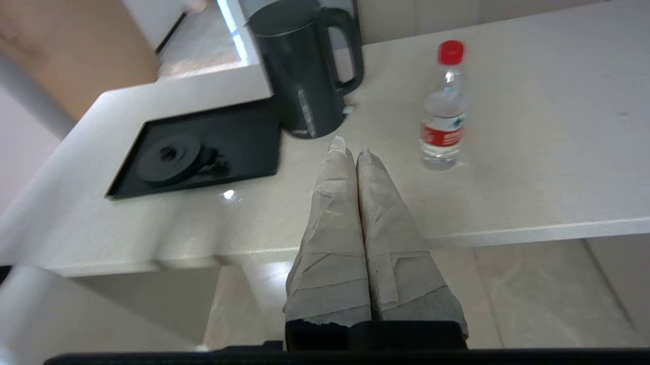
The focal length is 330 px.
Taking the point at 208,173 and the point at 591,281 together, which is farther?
the point at 591,281

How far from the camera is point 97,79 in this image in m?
2.210

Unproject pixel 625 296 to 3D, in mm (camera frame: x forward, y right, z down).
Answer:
(1043, 959, 365)

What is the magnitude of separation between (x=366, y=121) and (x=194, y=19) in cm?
366.0

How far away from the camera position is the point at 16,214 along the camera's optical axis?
68.3 centimetres

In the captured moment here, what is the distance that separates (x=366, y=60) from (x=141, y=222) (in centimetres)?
60.6

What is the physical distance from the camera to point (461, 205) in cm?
48.1

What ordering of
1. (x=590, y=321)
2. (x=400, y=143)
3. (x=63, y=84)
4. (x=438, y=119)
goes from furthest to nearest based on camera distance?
(x=63, y=84) → (x=590, y=321) → (x=400, y=143) → (x=438, y=119)

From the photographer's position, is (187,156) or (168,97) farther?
(168,97)

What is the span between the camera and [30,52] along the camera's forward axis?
1791 millimetres

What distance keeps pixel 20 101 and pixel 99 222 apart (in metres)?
1.824

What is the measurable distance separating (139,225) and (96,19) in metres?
2.440

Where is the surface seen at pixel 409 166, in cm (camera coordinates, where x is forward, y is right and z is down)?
(55.0, 13.7, -2.8)

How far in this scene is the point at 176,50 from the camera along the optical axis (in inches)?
124.17

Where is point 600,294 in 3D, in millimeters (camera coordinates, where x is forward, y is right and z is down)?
(1104, 931, 381)

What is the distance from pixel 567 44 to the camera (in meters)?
0.677

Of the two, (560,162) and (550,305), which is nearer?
(560,162)

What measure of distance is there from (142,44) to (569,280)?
3.251m

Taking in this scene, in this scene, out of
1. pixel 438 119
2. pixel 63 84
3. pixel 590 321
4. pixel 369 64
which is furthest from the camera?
pixel 63 84

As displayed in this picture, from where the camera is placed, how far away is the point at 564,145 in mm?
515

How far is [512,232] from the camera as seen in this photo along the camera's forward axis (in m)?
0.445

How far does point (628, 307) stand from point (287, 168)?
1199 millimetres

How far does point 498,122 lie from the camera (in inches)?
22.59
